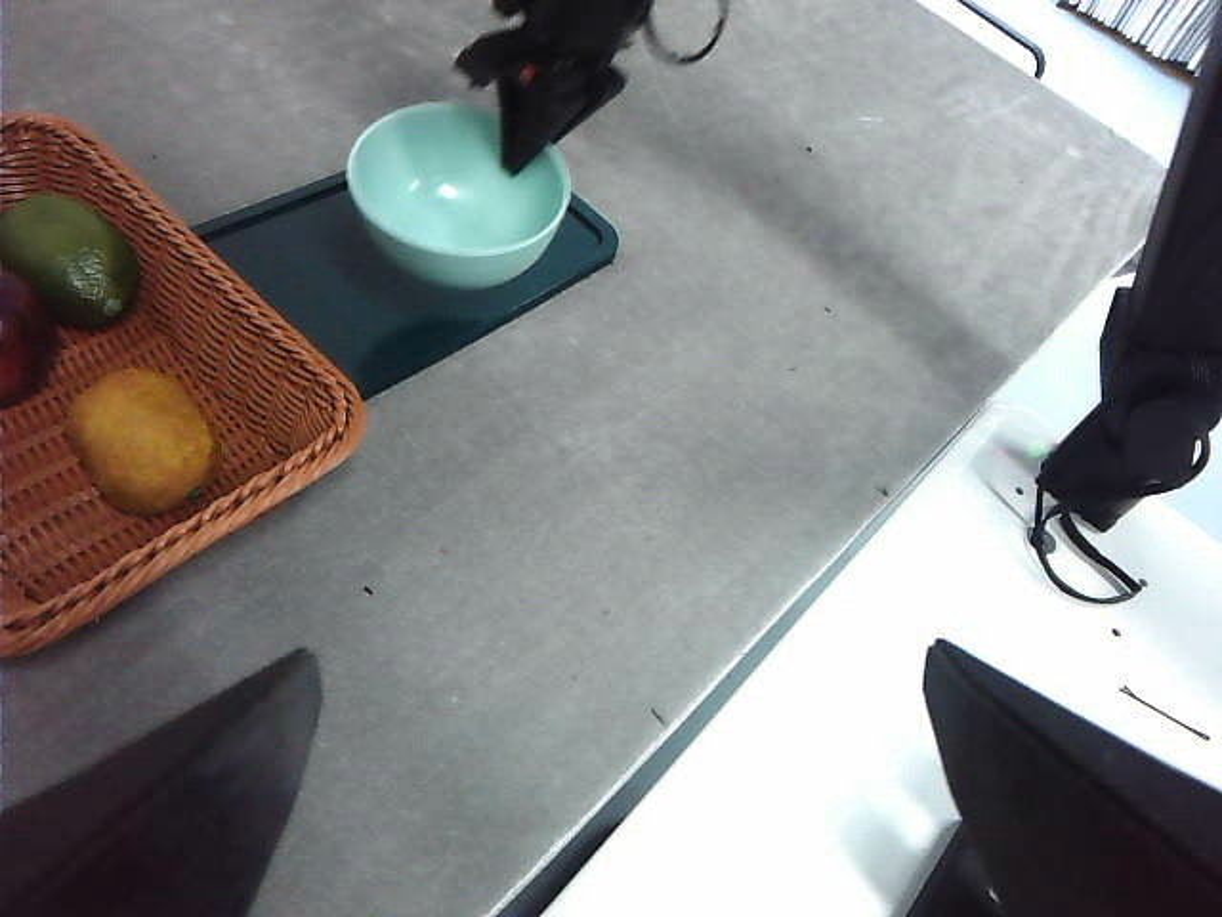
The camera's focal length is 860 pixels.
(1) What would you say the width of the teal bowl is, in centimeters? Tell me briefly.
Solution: Probably around 12.4 cm.
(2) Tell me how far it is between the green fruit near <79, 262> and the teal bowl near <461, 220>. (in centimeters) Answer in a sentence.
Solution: That's roughly 21.2 cm.
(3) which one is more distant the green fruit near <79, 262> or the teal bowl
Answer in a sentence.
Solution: The teal bowl is further.
